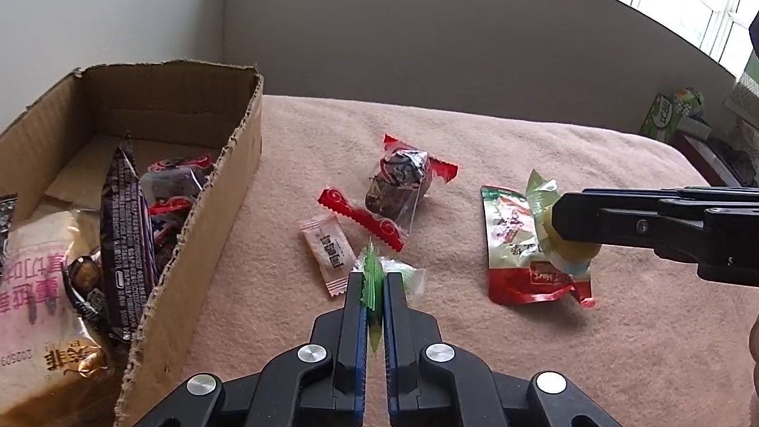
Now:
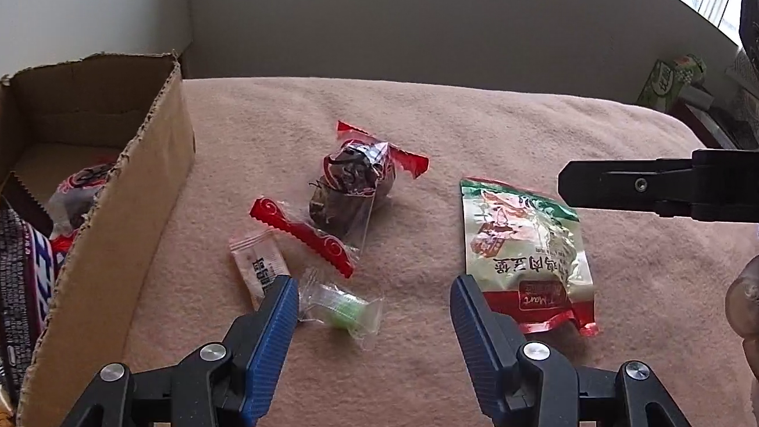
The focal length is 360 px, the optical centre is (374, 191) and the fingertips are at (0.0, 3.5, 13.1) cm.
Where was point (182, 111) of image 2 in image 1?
[260, 117]
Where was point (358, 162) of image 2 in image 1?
[406, 163]
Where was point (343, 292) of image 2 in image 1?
[395, 262]
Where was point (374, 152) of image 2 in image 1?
[418, 158]
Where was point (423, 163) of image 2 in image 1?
[453, 170]
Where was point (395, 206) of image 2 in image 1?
[430, 204]
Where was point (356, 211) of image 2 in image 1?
[403, 203]
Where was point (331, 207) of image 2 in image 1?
[385, 198]
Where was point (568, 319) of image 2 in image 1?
[570, 294]
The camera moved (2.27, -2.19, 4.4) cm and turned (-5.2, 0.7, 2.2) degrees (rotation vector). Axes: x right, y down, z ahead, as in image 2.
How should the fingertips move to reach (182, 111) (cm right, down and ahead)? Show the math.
In image 1: (260, 117)
Lens distortion: too large to triangulate
Depth by eye ≈ 16.0 cm
Right of the camera ≈ -9.7 cm
Down from the camera ≈ -4.0 cm
From the fingertips = (right, down, depth) - fingertips = (-9.7, -4.0, 16.0) - (0.0, 3.5, 13.1) = (-9.7, -7.5, 2.9) cm
Is that point where the fingertips would close? no
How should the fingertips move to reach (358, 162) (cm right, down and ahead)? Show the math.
In image 1: (406, 163)
Lens distortion: small
With the camera's turn undone = (406, 163) rotated by (5.2, -0.7, -2.2) degrees = (400, 129)
Shift in x = 400 - 358 = 42 px
Pixels from centre = 400 - 374 = 26 px
Depth = (focal length × move right - pixels from centre × move ahead) / shift = (360 × 2.27 - 26 × 4.4) / 42 = (817.2 - 114.4) / 42 = 702.8 / 42 = 16.7 cm
Right of the camera = (x - centre x) × depth / focal length = (358 - 374) × 16.7 / 360 = -0.7 cm
Down from the camera = (y - centre y) × depth / focal length = (162 - 191) × 16.7 / 360 = -1.3 cm
From the fingertips = (right, down, depth) - fingertips = (-0.7, -1.3, 16.7) - (0.0, 3.5, 13.1) = (-0.7, -4.8, 3.6) cm
Is that point where the fingertips would close? no
